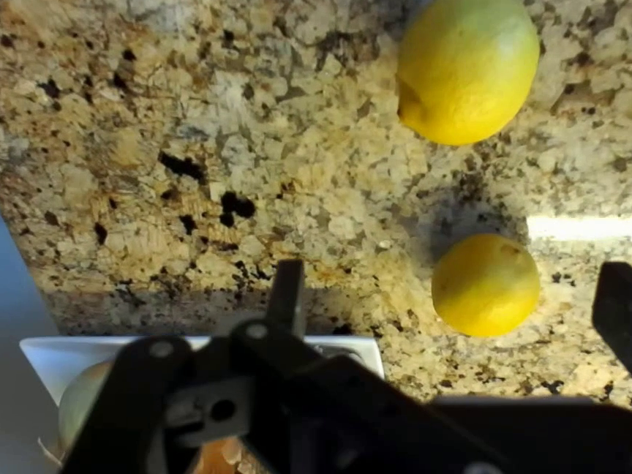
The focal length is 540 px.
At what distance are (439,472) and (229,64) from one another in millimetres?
268

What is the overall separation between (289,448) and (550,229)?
0.835 feet

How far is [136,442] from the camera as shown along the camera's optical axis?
3.36 inches

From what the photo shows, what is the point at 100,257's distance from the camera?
397mm

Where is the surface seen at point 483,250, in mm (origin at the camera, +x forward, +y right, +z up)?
(285, 91, -7)

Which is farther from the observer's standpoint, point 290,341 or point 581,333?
point 581,333

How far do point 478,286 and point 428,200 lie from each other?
63 millimetres

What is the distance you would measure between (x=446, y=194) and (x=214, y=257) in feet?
0.537

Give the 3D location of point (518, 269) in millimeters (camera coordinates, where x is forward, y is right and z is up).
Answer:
(279, 108, -17)

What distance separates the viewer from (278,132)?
1.025ft

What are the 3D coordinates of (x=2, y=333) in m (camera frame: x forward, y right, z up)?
(0.911, -0.508, -0.157)

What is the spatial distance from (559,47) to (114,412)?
0.835ft

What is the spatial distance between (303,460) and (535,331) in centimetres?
29.1

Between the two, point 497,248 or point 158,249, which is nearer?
point 497,248

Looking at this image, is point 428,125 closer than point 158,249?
Yes

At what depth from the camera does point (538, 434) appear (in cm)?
8.6

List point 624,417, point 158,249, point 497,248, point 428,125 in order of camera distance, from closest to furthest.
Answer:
1. point 624,417
2. point 428,125
3. point 497,248
4. point 158,249

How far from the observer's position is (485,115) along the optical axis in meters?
0.224

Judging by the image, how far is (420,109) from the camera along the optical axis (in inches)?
9.11

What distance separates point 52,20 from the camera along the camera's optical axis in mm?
307

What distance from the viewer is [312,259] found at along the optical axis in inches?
14.03

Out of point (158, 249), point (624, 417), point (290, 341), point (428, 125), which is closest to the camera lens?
point (624, 417)

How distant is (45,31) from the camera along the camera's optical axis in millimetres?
311
